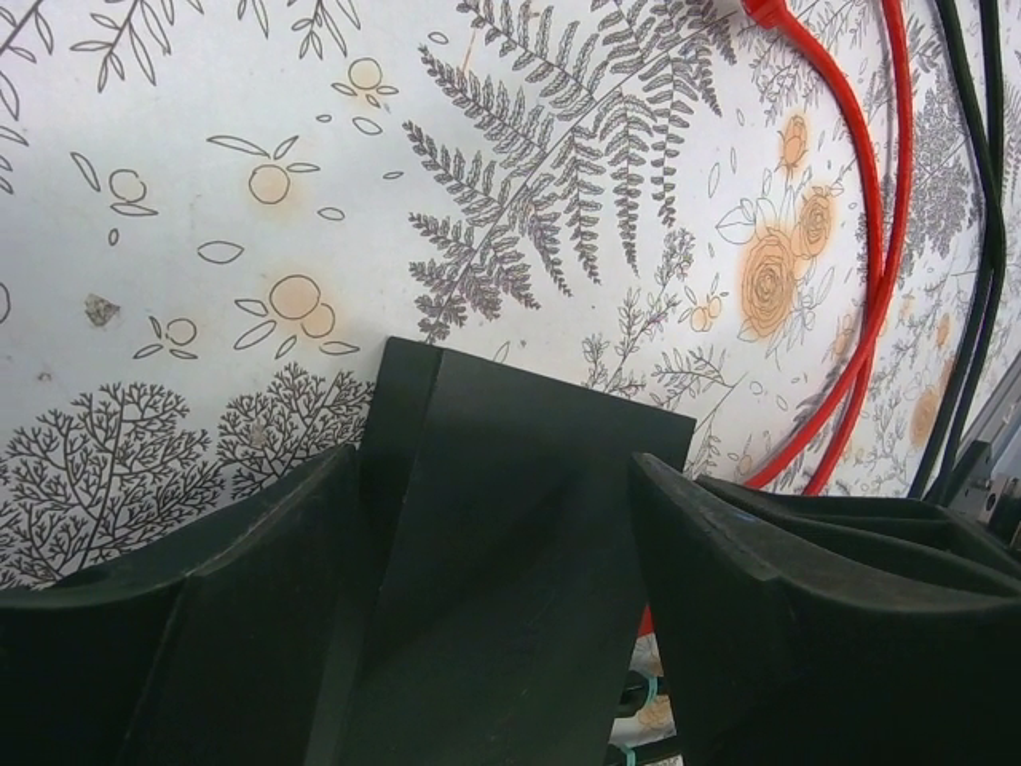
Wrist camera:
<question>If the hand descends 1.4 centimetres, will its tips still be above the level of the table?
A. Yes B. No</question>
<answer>A.</answer>
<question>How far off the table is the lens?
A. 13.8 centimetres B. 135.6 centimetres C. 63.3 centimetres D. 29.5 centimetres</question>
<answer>A.</answer>
